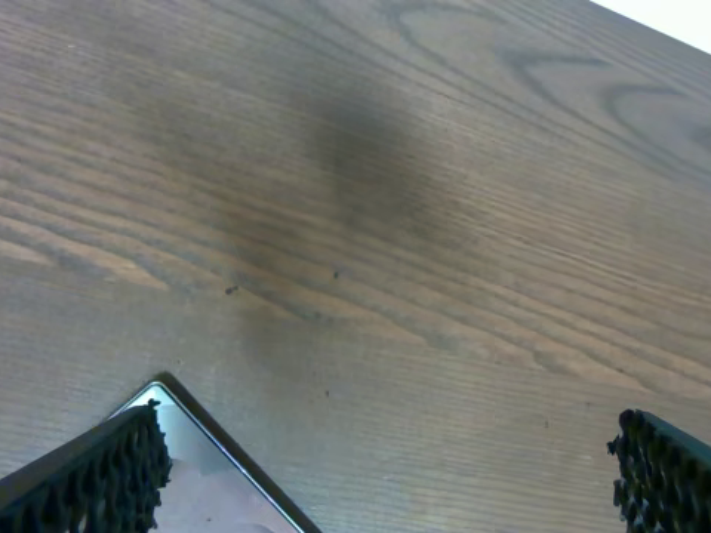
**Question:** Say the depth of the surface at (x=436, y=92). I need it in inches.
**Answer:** I'd estimate 14.3 in.

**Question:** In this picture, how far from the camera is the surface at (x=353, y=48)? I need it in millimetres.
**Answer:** Somewhere near 358 mm.

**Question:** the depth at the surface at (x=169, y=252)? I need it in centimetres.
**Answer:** 29.4 cm from the camera.

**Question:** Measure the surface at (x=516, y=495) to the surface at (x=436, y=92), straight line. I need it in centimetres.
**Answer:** About 29.1 cm, straight-line.

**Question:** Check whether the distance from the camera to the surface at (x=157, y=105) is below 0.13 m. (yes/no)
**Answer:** no

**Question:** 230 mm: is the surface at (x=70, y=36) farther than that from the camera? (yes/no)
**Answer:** yes

